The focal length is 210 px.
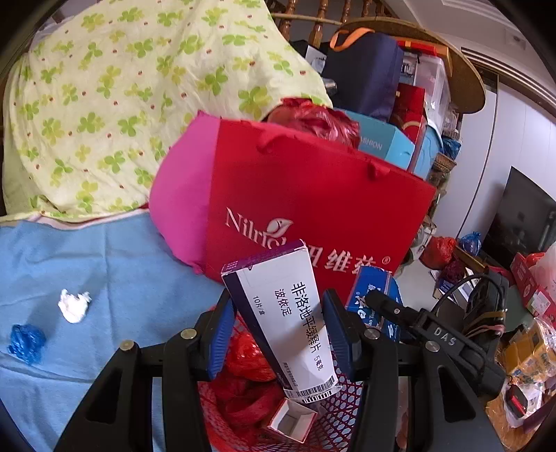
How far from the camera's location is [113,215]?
0.58m

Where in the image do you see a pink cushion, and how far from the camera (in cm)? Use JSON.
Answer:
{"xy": [181, 205], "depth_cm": 42.9}

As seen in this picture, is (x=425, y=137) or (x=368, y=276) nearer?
(x=368, y=276)

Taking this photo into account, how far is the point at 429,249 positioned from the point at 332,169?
1841 millimetres

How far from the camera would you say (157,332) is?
30.4 cm

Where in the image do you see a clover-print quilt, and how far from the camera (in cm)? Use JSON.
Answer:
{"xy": [122, 97], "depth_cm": 55.9}

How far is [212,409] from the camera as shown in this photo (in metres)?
0.17

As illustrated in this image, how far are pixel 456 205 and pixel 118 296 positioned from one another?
2.44 m

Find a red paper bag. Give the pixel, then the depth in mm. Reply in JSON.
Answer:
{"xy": [313, 205], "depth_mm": 265}

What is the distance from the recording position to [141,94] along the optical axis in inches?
23.66

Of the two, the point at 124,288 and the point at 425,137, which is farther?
the point at 425,137

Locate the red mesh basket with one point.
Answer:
[330, 417]

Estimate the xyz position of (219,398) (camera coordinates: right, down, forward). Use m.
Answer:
(-0.070, 0.195, 0.196)

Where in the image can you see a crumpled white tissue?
(74, 305)

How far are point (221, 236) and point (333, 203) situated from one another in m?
0.21

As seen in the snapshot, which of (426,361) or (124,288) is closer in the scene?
(426,361)

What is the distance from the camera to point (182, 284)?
0.42 meters

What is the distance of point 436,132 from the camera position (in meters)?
0.68

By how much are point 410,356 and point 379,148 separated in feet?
1.85

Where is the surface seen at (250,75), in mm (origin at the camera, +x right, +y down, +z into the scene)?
(-81, -479, 491)

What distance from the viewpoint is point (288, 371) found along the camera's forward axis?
0.379ft

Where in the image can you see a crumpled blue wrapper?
(26, 342)

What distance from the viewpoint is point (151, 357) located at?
0.06m
